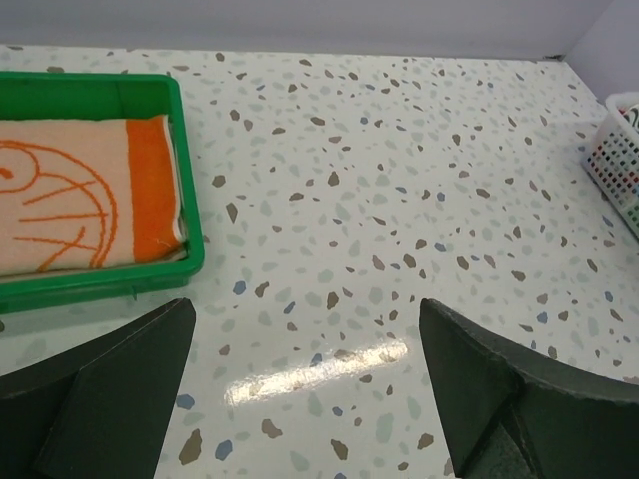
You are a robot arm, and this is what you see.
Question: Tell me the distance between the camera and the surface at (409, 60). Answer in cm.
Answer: The range from the camera to the surface at (409, 60) is 67.6 cm.

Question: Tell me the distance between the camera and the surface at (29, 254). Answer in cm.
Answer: The range from the camera to the surface at (29, 254) is 33.7 cm.

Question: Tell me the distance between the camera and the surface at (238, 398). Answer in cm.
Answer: The range from the camera to the surface at (238, 398) is 33.9 cm.

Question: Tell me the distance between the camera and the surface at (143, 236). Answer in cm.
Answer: The range from the camera to the surface at (143, 236) is 36.7 cm.

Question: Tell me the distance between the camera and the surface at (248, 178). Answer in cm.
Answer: The range from the camera to the surface at (248, 178) is 46.5 cm.

